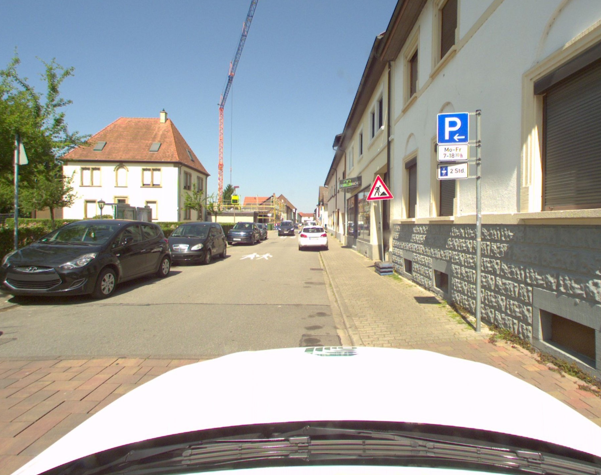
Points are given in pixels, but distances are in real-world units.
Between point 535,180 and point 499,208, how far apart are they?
26.2 inches

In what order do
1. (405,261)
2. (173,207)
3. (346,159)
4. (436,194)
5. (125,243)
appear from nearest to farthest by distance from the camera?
(436,194) < (125,243) < (405,261) < (346,159) < (173,207)

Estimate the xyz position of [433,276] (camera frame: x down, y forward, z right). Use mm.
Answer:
(817, 6617, 2831)

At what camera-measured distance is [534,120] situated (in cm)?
362

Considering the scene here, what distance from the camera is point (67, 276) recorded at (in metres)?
6.31

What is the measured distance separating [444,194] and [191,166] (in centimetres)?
3646

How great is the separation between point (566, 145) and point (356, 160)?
50.4 ft

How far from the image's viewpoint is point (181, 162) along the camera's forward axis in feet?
118

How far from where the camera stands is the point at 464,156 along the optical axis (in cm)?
519

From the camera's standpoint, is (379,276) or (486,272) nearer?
(486,272)

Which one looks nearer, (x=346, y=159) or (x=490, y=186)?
(x=490, y=186)

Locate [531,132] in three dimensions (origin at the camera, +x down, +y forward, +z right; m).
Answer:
(-1.27, 3.65, 2.82)

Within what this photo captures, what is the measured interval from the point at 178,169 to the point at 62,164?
88.7 feet

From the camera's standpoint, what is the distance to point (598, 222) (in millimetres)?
2668

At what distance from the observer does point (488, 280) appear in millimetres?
4472

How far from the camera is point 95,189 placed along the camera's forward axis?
3568 cm

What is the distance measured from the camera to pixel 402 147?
29.3ft

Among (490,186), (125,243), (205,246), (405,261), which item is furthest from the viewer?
(205,246)

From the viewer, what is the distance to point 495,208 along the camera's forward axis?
4.36 metres

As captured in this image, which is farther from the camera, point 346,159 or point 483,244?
point 346,159

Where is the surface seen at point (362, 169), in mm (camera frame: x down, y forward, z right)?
(-3309, 15639, 3128)

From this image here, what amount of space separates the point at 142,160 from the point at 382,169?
31.0m

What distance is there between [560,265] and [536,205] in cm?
88
